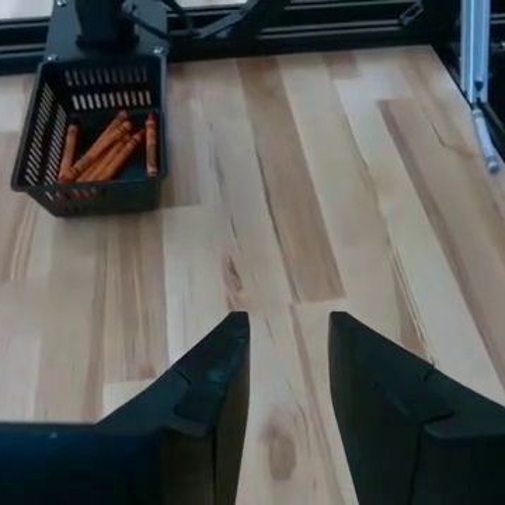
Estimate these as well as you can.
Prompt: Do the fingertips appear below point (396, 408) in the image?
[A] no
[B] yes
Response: A

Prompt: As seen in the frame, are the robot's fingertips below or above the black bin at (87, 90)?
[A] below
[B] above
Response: A

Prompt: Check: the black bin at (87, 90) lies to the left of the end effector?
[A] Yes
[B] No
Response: A

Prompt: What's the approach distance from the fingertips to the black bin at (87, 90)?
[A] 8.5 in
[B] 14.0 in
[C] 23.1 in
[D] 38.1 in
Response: B

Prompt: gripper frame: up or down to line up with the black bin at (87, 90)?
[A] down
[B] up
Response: B

